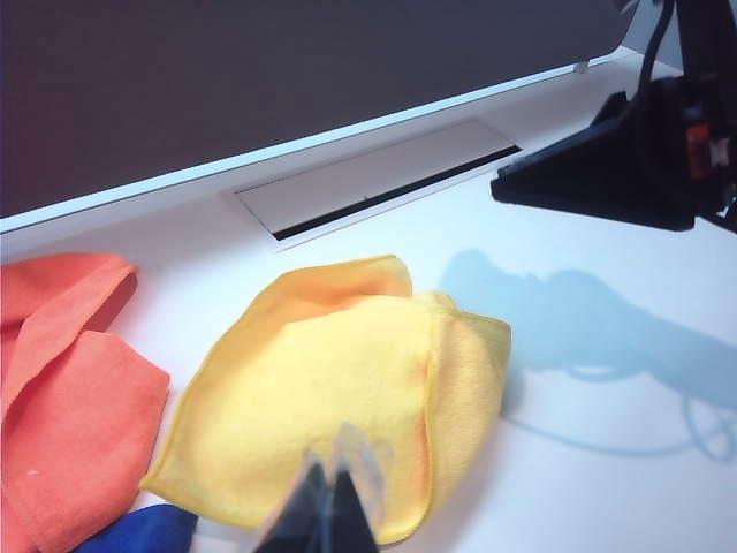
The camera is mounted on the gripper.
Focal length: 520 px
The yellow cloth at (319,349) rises 0.082 m from the table.
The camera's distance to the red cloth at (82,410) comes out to 0.332 m.
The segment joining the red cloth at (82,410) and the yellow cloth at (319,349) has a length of 0.153 m.
